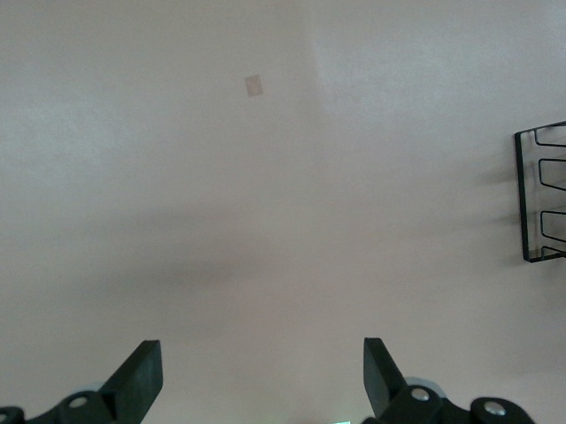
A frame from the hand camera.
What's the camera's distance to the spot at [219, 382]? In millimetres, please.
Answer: Around 640 mm.
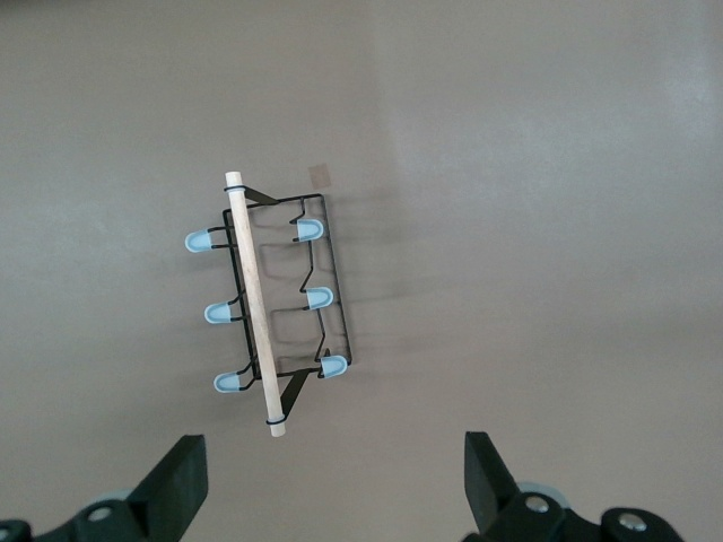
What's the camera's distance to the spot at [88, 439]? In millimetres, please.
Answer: Around 594 mm.
